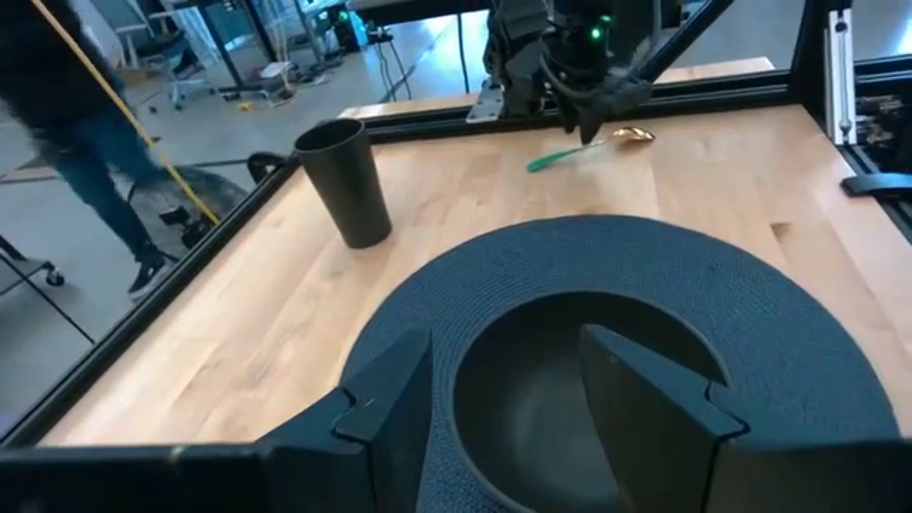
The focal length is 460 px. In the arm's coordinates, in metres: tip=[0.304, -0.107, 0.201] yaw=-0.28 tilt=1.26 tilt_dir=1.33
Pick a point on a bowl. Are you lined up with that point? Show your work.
Bowl: pixel (572, 385)
Spot straight below the gripper: below the image
Offset right in the image ≈ 0.041 m
Offset up in the image ≈ 0.123 m
Image right, in the arm's axes = (cos(yaw), sin(yaw)) = (cos(-0.28), sin(-0.28)) = (0.961, -0.276)
Image up, in the arm's axes = (-sin(yaw), cos(yaw)) = (0.276, 0.961)
Move = offset right × image right + offset up × image up = 0.041 × (0.961, -0.276) + 0.123 × (0.276, 0.961) = (0.073, 0.107) m
New position = tip + move = (0.304, -0.107) + (0.073, 0.107) = (0.377, 0.000) m
Length of the move = √(0.073² + 0.107²) = 0.130 m
Lined up (within 0.02 m)? 0.130 ≥ 0.02, so no
